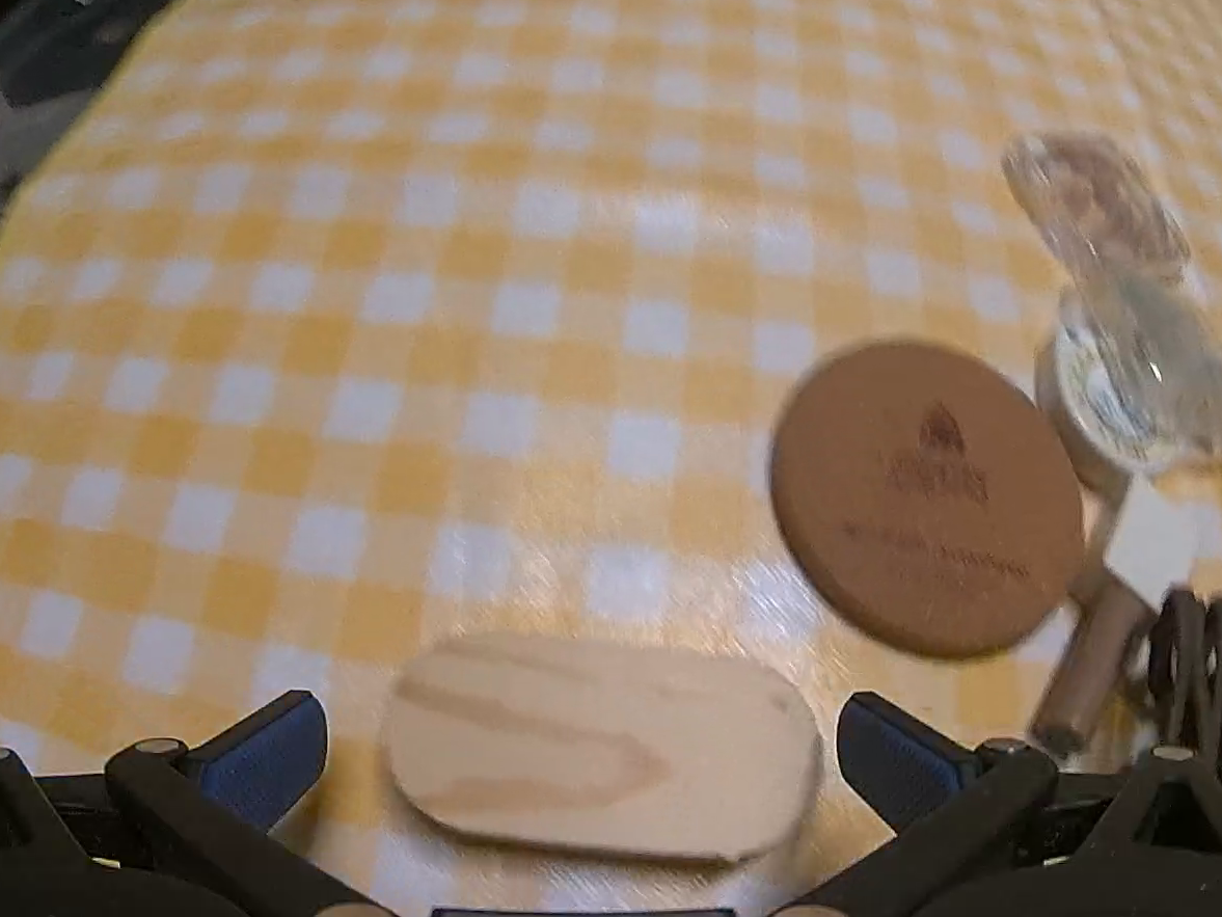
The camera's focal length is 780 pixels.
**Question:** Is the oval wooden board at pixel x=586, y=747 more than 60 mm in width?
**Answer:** No.

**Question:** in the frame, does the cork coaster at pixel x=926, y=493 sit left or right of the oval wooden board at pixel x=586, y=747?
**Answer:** Right.

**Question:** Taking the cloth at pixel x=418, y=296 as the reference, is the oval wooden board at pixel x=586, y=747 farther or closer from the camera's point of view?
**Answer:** Closer.

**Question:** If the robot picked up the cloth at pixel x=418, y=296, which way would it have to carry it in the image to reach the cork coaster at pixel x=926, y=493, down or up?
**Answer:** Down.

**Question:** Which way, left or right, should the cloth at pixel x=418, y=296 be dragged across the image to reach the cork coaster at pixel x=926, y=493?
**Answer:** Right.

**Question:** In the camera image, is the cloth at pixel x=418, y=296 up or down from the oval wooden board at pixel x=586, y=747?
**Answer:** Up.

